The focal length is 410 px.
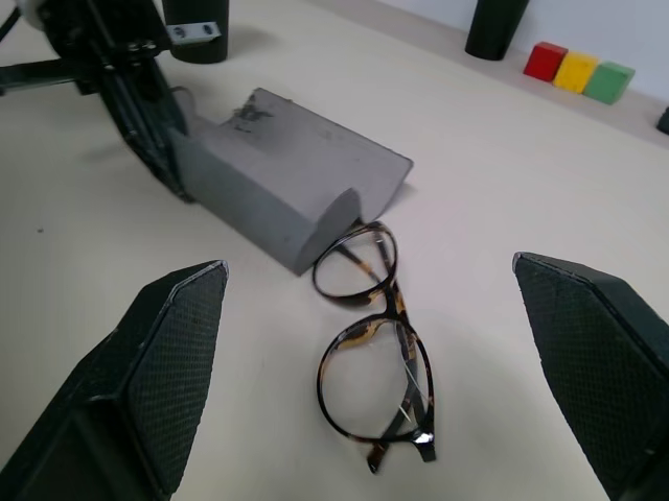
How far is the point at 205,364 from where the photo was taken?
8.7cm

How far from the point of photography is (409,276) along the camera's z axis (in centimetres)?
23.4

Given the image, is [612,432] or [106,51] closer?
[612,432]

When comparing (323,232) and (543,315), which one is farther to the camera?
(323,232)

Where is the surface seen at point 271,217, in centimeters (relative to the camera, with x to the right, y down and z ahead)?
(-3.2, -1.8, 22.5)

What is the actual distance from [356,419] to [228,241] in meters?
0.123

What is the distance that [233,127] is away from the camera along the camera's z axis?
31.3 centimetres

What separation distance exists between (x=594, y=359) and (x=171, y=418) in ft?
0.239

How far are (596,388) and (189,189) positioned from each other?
0.231 m

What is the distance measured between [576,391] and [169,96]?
0.257 meters

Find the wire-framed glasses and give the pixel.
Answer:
(370, 355)

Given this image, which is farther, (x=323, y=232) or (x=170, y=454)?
(x=323, y=232)

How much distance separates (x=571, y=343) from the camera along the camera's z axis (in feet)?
0.257

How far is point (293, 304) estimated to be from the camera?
0.210 meters

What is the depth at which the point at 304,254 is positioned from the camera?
22.3 cm

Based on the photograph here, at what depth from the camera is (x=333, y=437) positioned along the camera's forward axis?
16.1cm

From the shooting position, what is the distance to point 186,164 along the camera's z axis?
24.4 cm

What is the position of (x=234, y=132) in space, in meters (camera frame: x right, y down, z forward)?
(-0.071, -0.088, 0.308)
